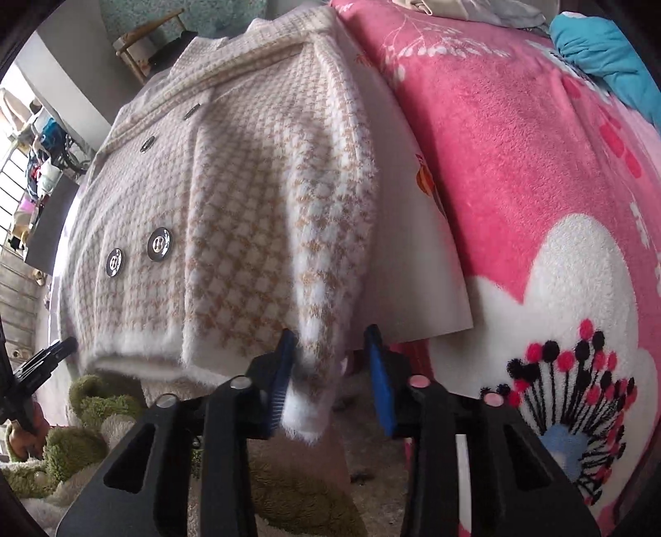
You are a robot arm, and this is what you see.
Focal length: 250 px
In this image, the depth of the spot at 397,384 is roughly 7.7 centimeters.
Depth comparison of the spot at 437,403 and the spot at 331,274: the farther is the spot at 331,274.
Straight-line distance, the spot at 437,403 to the spot at 331,274: 6.6 centimeters.
From the spot at 397,384 to the spot at 446,200 it is 11.7 centimeters.
The nearer to the camera, of the spot at 202,128 and the spot at 270,406, is the spot at 270,406.
The distance between the camera and the spot at 460,103 comes out to 13.6 centimeters.
The 3D distance between the spot at 270,406 and the spot at 202,128 comes to 24.5 centimeters.
The spot at 446,200 is at a depth of 14.2 centimeters.
